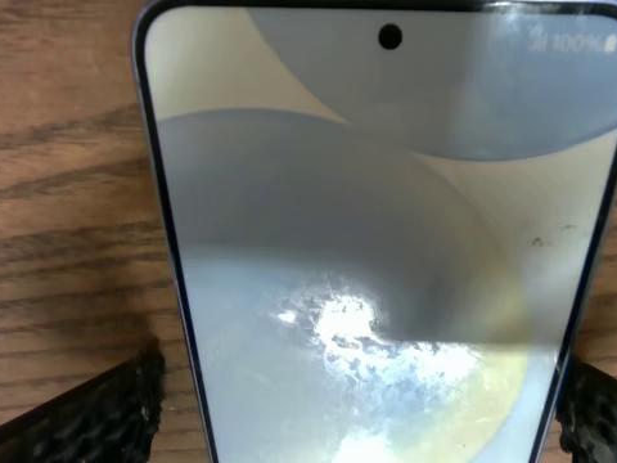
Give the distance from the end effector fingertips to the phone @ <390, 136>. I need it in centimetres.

6

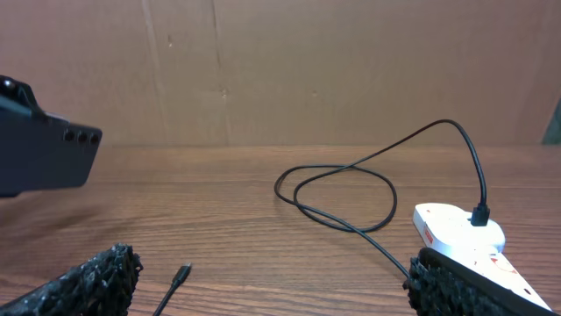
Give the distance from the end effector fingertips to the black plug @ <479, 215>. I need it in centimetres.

28

